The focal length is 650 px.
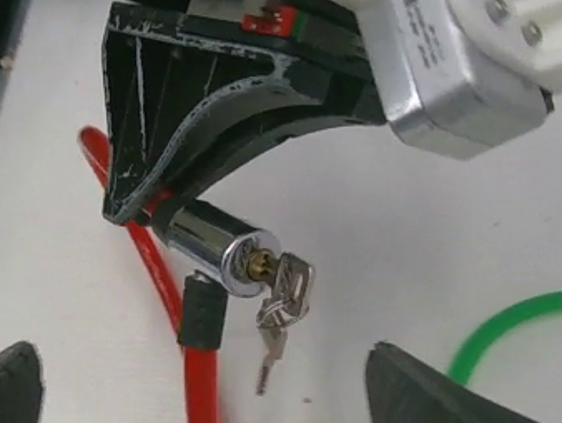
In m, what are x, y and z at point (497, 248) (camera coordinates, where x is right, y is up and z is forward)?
(0.142, -0.026, 0.442)

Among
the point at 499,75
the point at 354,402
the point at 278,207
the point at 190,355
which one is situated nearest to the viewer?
the point at 499,75

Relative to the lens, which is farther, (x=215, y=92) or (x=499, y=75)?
(x=215, y=92)

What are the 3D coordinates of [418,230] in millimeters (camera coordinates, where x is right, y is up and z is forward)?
(91, -14, 447)

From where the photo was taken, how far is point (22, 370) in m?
0.129

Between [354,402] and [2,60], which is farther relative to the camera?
[2,60]

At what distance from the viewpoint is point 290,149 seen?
18.94 inches

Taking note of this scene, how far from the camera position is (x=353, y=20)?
20.0 centimetres

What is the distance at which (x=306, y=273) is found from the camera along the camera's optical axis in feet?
0.673

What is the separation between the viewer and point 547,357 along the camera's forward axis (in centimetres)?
40.1

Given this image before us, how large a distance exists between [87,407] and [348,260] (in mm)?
190

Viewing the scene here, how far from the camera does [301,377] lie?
1.260 ft

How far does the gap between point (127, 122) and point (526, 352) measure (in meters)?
0.280

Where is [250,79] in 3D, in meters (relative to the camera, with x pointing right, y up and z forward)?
(-0.010, 0.038, 0.196)

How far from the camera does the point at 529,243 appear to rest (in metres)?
0.446

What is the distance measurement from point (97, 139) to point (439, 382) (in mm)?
243

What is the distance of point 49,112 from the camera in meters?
0.489

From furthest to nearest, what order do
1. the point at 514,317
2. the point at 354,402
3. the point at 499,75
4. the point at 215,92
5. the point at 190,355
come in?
the point at 514,317
the point at 354,402
the point at 190,355
the point at 215,92
the point at 499,75

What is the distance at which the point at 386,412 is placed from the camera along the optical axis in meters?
0.139

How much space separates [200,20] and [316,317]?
0.776ft

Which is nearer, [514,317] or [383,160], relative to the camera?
[514,317]

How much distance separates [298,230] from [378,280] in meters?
0.063

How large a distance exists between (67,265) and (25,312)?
0.041 m
